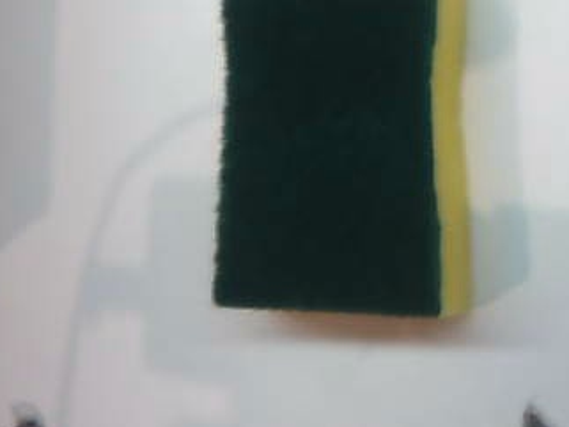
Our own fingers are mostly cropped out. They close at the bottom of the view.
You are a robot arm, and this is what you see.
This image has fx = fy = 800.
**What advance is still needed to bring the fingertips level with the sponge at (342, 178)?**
12.0 centimetres in the pointing direction.

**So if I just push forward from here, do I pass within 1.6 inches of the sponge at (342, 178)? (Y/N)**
N.

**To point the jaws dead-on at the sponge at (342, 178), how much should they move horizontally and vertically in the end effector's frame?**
Move the gripper 0.1 centimetres to the right and 5.3 centimetres down.

